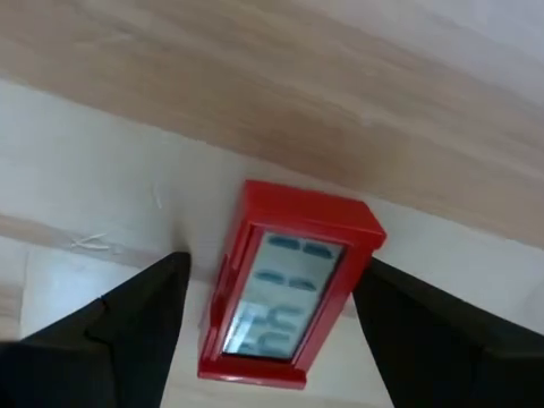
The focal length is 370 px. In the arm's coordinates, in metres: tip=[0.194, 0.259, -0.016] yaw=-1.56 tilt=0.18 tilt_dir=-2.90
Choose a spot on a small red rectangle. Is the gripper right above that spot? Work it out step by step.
Small red rectangle: pixel (289, 282)
Going straight down, the gripper lands at: (269, 267)
Error right in the picture: about 0.002 m
Error up in the picture: about 0.011 m, after correcting for the viewing angle (in raw pixels, the point is below the landing spot)
Picture right, in the arm's axes = (cos(yaw), sin(yaw)) = (cos(-1.56), sin(-1.56)) = (0.011, -1.000)
Picture up, in the arm's axes = (-sin(yaw), cos(yaw)) = (1.000, 0.011)
Move = error right * picture right + error up * picture up = 0.002 * (0.011, -1.000) + 0.011 * (1.000, 0.011) = (0.011, -0.002) m
Goal = tip + move = (0.194, 0.259) + (0.011, -0.002) = (0.205, 0.257) m
Distance to move = sqrt(0.011^2 + (-0.002)^2) = 0.011 m
Lined up (within 0.02 m)? 0.011 < 0.02, so yes
